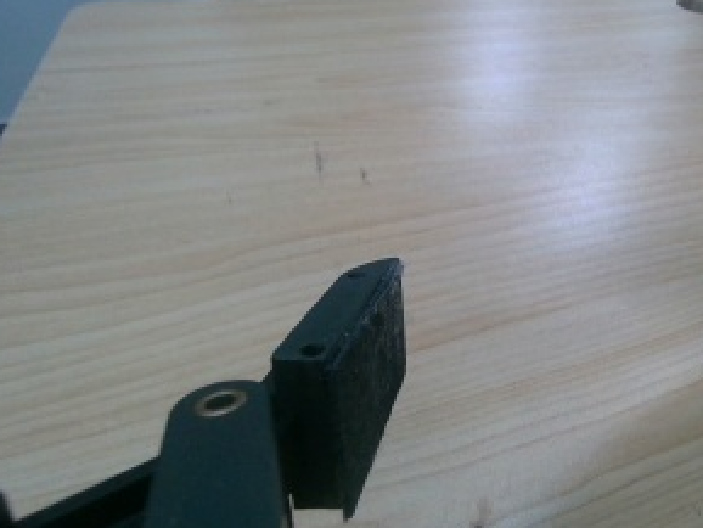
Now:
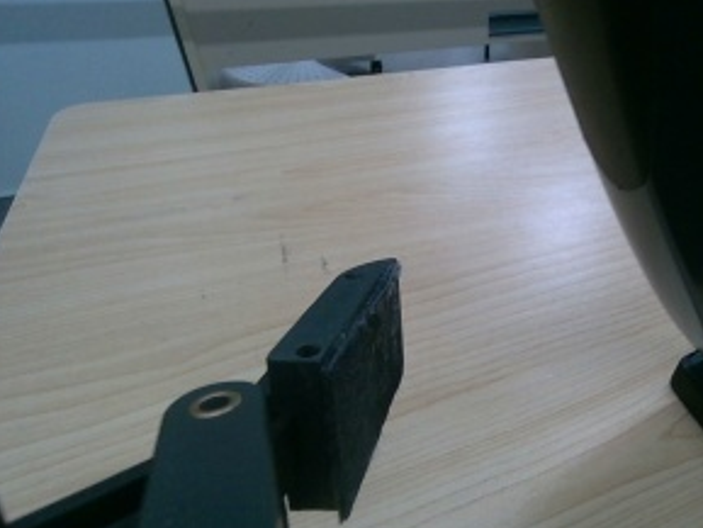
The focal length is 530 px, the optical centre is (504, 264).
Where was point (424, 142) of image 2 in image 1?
[471, 58]
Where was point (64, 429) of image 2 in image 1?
[74, 330]
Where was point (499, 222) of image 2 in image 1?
[558, 143]
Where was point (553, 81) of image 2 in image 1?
[608, 7]
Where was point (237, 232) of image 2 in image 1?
[267, 137]
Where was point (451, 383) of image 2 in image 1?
[509, 308]
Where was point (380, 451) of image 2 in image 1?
[430, 377]
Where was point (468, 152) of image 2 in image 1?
[520, 70]
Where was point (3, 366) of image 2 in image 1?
[9, 259]
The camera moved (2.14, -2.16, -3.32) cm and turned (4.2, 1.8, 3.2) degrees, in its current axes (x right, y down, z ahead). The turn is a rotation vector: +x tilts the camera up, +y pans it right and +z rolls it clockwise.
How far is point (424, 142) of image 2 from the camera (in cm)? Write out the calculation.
Match in image 1: (471, 58)
Lens distortion: small
With the camera's turn undone = (471, 58) rotated by (-4.2, -1.8, -3.2) degrees = (445, 104)
Parallax in y = 104 - 142 = -38 px
Pixels from centre = 104 - 264 = -160 px
Depth = (focal length * move down - pixels from centre * move ahead) / parallax = (530 * (-2.16) - (-160) * (-3.32)) / (-38) = (-1144.8 - 531.2) / (-38) = -1676 / (-38) = 44.1 cm
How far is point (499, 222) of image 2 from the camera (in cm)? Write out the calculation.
Match in image 1: (558, 143)
Lens distortion: small
With the camera's turn undone = (558, 143) rotated by (-4.2, -1.8, -3.2) degrees = (535, 181)
Parallax in y = 181 - 222 = -41 px
Pixels from centre = 181 - 264 = -83 px
Depth = (focal length * move down - pixels from centre * move ahead) / parallax = (530 * (-2.16) - (-83) * (-3.32)) / (-41) = (-1144.8 - 275.56) / (-41) = -1420.36 / (-41) = 34.6 cm
